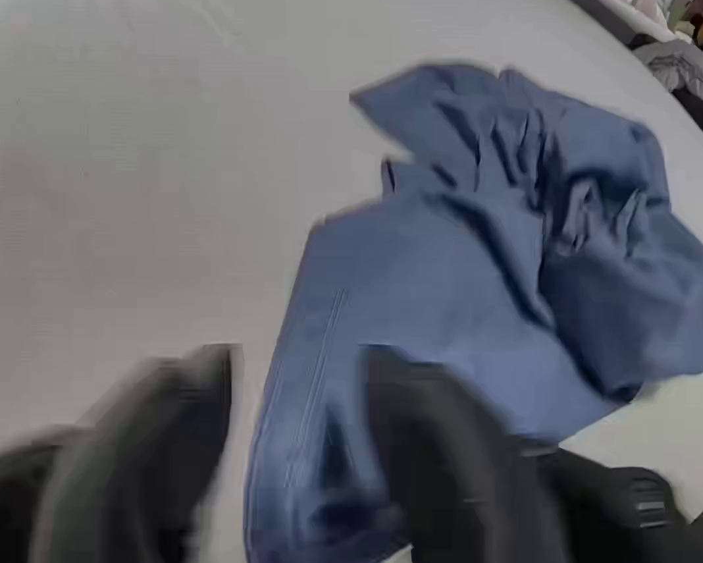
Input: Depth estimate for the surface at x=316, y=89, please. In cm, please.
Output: about 25.7 cm
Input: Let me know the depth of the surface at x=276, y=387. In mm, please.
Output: about 154 mm
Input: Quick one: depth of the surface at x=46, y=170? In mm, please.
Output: about 167 mm
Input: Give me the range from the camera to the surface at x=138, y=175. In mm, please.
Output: about 184 mm
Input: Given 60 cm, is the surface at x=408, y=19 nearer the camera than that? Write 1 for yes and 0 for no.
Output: 1
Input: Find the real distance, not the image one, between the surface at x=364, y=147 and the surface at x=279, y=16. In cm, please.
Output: about 20.5 cm
